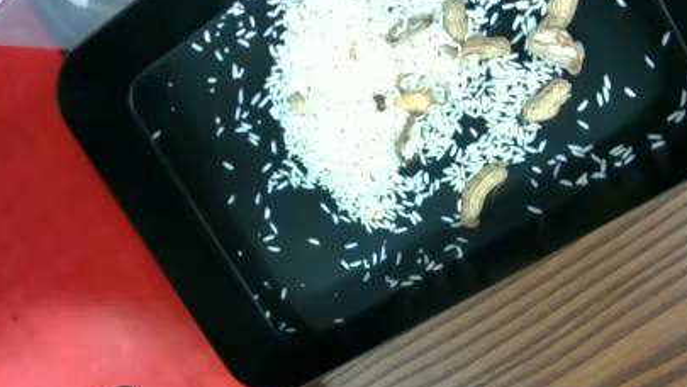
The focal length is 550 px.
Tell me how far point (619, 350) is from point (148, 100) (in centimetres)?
27.5

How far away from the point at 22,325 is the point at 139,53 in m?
0.178

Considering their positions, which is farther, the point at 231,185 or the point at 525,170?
the point at 231,185

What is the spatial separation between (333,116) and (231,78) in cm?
5.6

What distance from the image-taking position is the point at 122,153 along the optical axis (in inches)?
11.28

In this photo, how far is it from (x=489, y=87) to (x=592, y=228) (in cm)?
8.1

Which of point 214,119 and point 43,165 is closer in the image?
point 214,119

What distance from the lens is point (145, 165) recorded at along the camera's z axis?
29.4 centimetres

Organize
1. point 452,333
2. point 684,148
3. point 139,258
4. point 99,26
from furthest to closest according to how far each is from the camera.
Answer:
point 139,258 → point 452,333 → point 99,26 → point 684,148

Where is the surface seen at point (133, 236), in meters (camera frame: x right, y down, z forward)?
(-0.113, 0.024, 0.314)

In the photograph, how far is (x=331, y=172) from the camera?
28.0 centimetres

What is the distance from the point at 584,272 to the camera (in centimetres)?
26.1

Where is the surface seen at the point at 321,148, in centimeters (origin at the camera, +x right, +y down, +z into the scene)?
(-1.0, -2.2, 27.9)

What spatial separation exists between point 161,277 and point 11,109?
0.399 feet

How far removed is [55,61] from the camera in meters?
0.310

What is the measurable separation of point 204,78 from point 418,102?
11.1 cm

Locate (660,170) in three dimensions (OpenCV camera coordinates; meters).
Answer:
(0.146, -0.011, 0.238)

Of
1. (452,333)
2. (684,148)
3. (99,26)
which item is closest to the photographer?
(684,148)

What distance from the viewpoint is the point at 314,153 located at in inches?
11.06

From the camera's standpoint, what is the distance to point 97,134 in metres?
0.279

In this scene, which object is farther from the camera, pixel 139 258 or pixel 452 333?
pixel 139 258

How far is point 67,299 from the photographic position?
330mm

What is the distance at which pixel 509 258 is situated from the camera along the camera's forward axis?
253 millimetres
